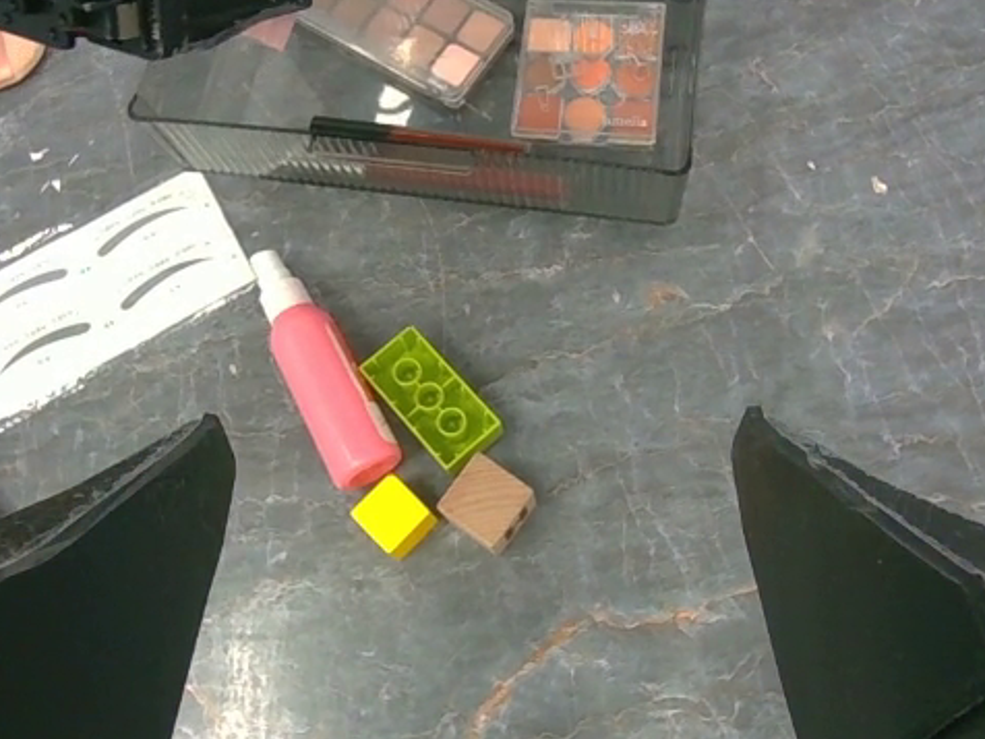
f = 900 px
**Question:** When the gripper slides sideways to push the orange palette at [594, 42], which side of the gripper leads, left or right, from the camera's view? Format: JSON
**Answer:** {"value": "right"}

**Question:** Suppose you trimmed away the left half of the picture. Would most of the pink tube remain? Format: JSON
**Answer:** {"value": "no"}

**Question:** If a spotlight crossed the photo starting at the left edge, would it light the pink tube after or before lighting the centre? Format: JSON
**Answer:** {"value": "before"}

